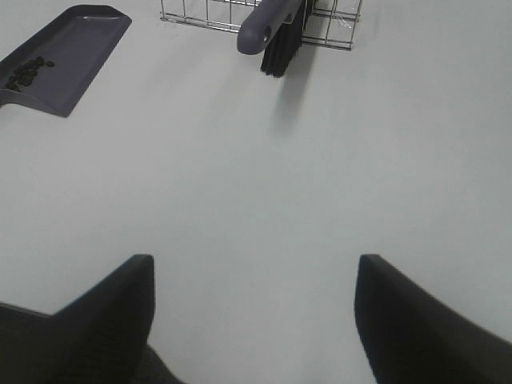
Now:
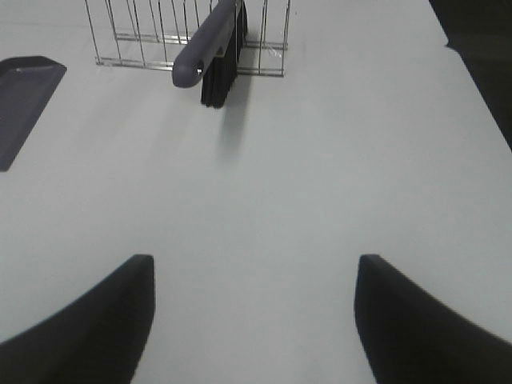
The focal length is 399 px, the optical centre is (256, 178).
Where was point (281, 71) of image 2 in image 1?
[349, 44]
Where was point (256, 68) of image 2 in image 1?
[323, 38]
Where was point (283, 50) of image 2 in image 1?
[355, 21]
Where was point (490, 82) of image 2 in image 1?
out of view
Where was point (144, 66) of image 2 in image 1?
[207, 25]
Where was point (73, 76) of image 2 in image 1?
[137, 29]
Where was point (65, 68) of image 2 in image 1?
[130, 20]
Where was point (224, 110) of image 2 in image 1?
[283, 79]
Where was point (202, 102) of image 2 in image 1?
[262, 70]
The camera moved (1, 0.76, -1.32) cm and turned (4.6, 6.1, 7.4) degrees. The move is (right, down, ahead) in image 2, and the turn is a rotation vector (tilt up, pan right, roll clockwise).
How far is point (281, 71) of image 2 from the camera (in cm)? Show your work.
Same point in image 1: (349, 44)
Lens distortion: small
Corrected for the turn = (349, 44) rotated by (-4.6, -6.1, -7.4) degrees = (288, 73)
Shift in x = 288 - 281 = 7 px, too small to triangulate
Estimated depth ≈ 62.8 cm
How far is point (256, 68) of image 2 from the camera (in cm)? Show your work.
Same point in image 1: (323, 38)
Lens distortion: small
Corrected for the turn = (323, 38) rotated by (-4.6, -6.1, -7.4) degrees = (263, 70)
Shift in x = 263 - 256 = 7 px, too small to triangulate
Estimated depth ≈ 63.1 cm
